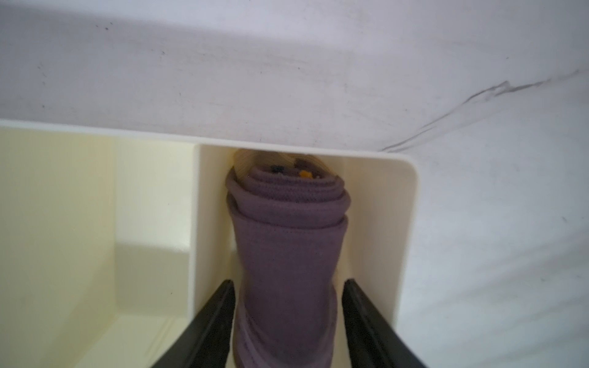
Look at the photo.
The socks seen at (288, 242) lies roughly 3.3cm from the fingertips.
